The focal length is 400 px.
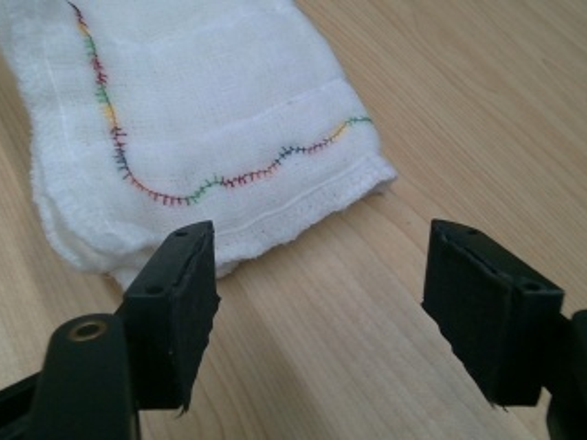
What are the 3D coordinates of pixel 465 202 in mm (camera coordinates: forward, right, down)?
(198, 85, -9)

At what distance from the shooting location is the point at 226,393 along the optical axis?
13.7 cm

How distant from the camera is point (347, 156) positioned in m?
0.17

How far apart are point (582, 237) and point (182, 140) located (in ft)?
0.66

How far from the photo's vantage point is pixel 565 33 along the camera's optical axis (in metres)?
0.29

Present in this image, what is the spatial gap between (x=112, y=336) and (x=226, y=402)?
8.3cm

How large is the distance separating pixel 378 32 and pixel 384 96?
56 mm

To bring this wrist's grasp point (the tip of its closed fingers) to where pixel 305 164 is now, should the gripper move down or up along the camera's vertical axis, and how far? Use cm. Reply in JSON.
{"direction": "up", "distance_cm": 2.9}

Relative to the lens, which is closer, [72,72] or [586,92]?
[72,72]

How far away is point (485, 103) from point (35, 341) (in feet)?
0.82

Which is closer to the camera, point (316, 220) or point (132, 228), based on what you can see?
point (132, 228)

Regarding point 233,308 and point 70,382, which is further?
point 233,308

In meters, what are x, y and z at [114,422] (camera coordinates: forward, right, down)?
(0.049, -0.022, 0.025)

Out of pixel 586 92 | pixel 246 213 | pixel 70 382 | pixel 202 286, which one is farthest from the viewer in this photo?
pixel 586 92

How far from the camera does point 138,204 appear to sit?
139mm

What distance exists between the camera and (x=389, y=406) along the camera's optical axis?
0.15 meters

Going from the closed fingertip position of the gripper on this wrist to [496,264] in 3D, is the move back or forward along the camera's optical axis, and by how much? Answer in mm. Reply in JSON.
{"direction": "back", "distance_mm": 34}

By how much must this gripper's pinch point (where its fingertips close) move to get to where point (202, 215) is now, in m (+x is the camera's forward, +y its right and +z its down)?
(0.037, -0.041, -0.008)

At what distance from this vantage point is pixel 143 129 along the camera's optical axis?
0.497 feet

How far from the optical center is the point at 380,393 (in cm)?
14.7

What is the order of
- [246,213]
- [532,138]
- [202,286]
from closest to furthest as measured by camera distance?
[202,286] < [246,213] < [532,138]

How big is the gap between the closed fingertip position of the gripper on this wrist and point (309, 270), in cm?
5.4

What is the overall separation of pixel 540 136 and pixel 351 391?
0.613 feet

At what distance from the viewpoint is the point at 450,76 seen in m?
0.24

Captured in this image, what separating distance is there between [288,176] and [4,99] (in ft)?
0.43

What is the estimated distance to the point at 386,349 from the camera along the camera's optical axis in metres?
0.15

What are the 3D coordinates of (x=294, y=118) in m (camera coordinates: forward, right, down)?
(0.170, 0.000, -0.043)
